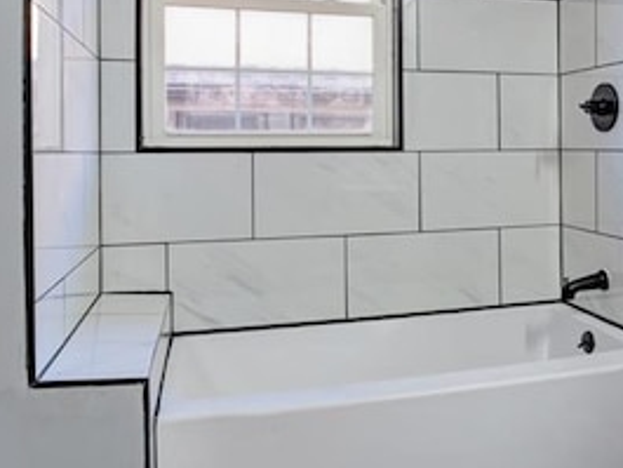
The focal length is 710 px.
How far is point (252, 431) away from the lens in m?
1.91

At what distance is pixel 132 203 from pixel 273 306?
604mm

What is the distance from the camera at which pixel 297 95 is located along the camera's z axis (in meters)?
2.64

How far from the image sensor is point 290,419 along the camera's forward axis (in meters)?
1.91

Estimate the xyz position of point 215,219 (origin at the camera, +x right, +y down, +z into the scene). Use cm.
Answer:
(-32, -6, 260)

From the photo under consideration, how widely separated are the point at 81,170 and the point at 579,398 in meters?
1.59

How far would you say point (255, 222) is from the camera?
2622 millimetres

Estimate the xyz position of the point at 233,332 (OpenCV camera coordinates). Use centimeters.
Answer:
(-25, 33, 262)

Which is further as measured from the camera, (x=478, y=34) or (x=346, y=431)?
(x=478, y=34)

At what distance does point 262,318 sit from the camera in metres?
2.66

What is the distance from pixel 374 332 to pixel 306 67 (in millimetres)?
1021

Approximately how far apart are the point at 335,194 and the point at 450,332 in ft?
2.28

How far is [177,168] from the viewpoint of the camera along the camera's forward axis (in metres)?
2.56

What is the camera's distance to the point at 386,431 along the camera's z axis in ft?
6.37

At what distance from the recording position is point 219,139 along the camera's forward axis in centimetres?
261

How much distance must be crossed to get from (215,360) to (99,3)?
1262mm

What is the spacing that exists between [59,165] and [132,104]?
26.0 inches

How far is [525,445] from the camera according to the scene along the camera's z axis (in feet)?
6.60

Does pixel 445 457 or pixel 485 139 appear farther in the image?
pixel 485 139

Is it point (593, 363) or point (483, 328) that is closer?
point (593, 363)

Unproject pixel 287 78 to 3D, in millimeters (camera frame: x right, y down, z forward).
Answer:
(-79, -579, 2631)
